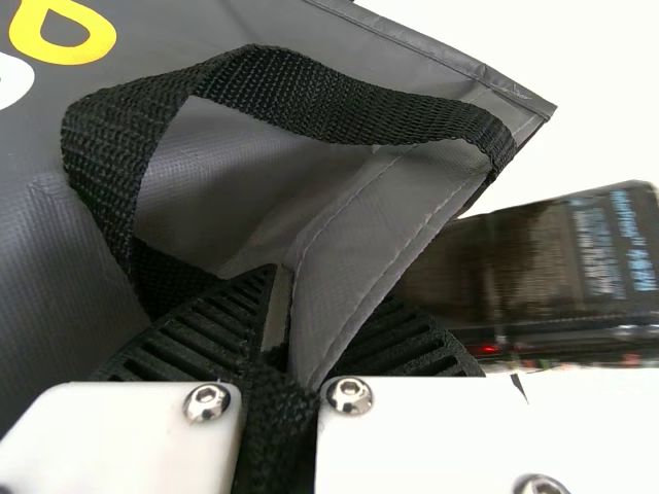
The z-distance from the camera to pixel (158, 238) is 0.161 m.
